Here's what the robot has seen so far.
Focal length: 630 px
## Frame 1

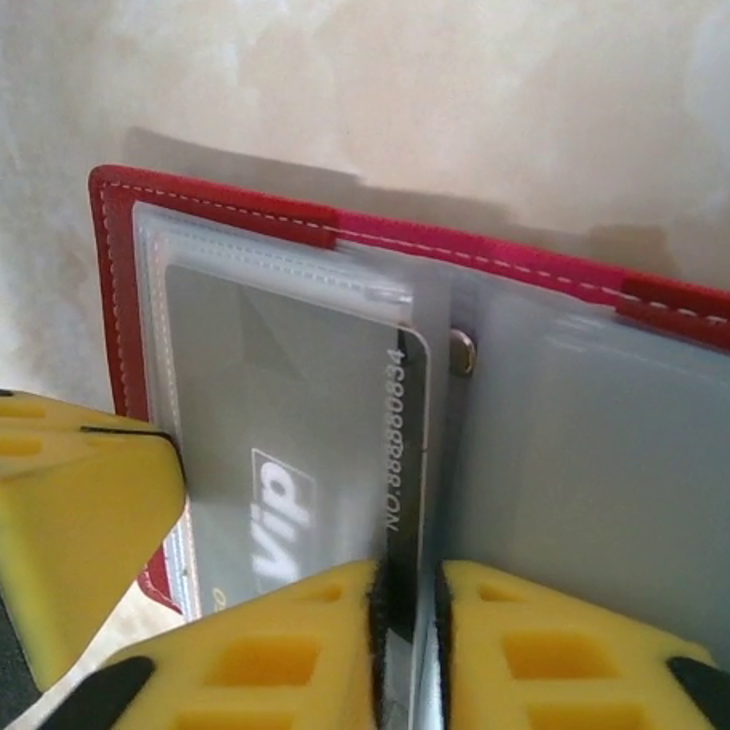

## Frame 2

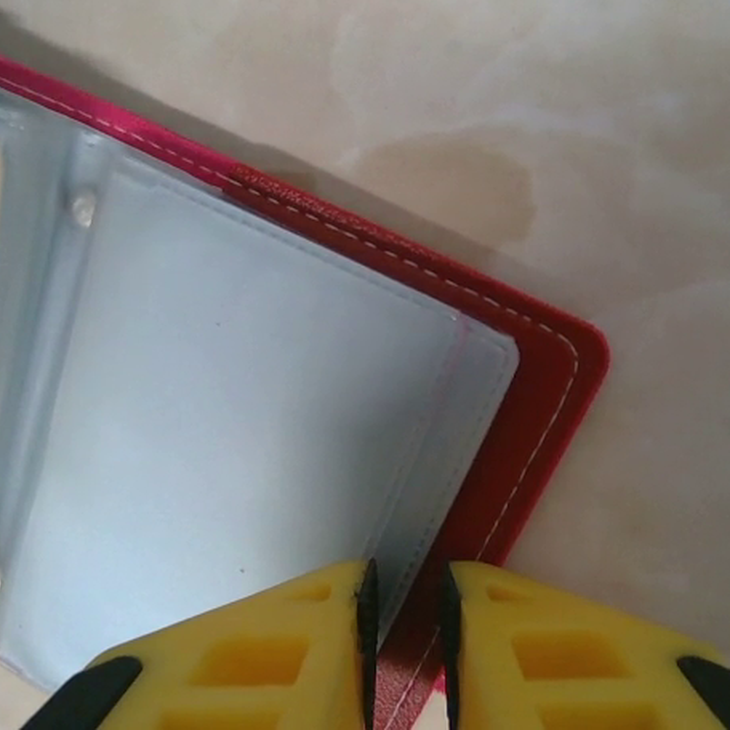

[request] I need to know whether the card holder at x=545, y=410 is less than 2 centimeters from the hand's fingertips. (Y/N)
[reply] N
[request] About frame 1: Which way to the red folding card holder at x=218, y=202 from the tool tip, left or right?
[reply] left
